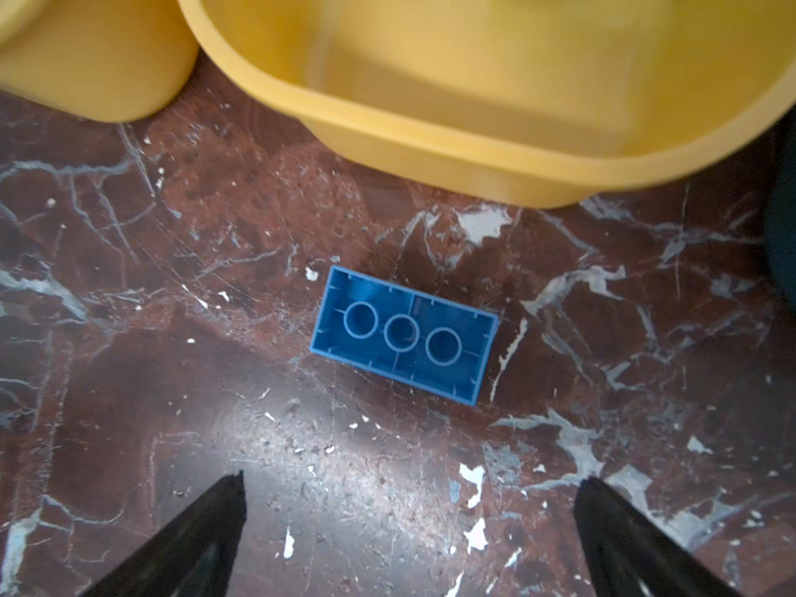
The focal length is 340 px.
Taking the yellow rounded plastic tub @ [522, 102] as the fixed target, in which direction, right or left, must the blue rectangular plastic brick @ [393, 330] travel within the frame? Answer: right
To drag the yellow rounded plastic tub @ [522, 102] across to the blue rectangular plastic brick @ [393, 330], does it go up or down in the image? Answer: down
